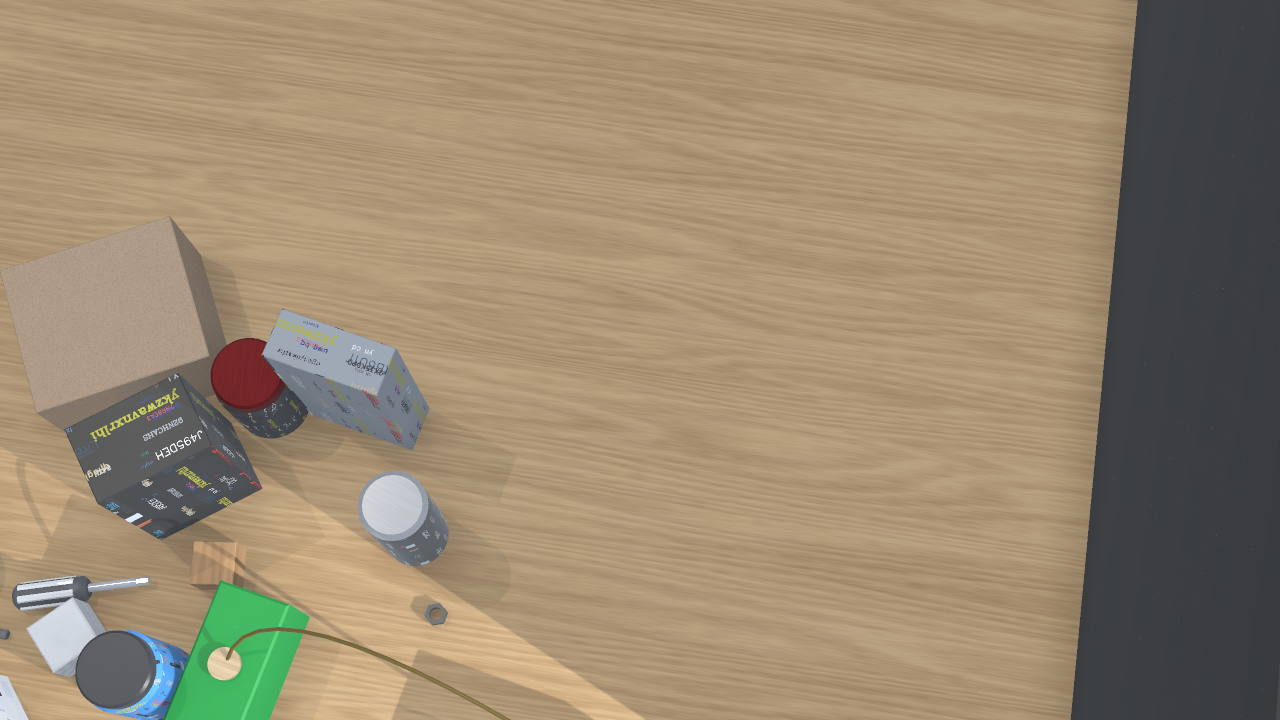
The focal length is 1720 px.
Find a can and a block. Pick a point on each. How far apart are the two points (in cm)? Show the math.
Can: at (403, 518), depth ~ 127.5 cm
Block: at (65, 634), depth ~ 134.7 cm
Offset in the image plane ~ 29.2 cm
Depth offset = 134.7 - 127.5 = 7.2 cm
Total distance = sqrt(offset in the image plane**2 + depth offset**2) = sqrt(29.2**2 + 7.2**2) = 30.1 cm
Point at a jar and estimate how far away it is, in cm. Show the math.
Location: (255, 390)
Opposite edges: (226, 409), (278, 377)
Span in pixels = sqrt((278 - 226)**2 + (409 - 377)**2) = 61 px
Real span ~ 4.7 cm
Distance from the camera = focal length * real span / span in pixels = 1720 * 4.7 / 61 = 132.5 cm
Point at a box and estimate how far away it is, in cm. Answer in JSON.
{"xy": [347, 378], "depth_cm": 124.9}
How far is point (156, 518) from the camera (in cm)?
135.0
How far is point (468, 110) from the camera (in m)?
1.506
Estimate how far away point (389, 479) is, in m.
1.283
